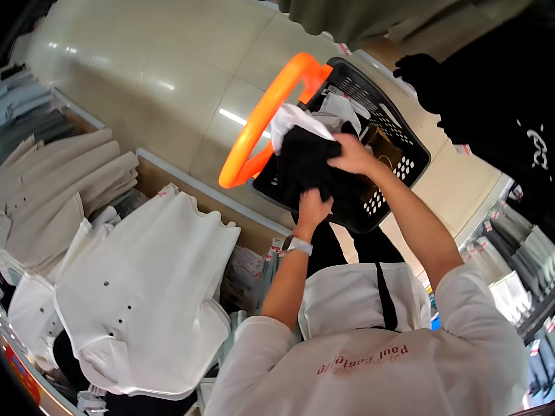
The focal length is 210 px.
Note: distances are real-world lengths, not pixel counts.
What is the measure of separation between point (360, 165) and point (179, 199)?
25.87 inches

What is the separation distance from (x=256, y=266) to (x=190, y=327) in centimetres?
55.5

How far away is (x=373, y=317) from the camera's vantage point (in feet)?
1.241

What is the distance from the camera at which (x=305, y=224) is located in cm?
48.1

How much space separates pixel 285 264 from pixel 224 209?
2.796 feet

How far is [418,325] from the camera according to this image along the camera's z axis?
1.140ft

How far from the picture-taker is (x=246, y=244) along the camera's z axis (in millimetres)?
1283

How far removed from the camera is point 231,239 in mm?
766

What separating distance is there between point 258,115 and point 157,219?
578 mm

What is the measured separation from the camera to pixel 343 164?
414 millimetres

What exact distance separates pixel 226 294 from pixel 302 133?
0.838m

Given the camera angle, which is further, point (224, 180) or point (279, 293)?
point (279, 293)

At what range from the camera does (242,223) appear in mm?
1205

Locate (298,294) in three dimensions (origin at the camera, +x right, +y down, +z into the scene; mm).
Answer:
(43, 186, 432)

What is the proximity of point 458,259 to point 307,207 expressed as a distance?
0.345 m

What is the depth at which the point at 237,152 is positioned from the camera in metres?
0.261

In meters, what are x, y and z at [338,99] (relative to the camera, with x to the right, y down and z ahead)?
(0.169, -0.309, 0.537)

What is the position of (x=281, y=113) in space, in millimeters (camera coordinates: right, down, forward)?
(6, -193, 408)

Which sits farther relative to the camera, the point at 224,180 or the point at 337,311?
the point at 337,311

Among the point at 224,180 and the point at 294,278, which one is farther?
the point at 294,278

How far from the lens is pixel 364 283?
0.472 m
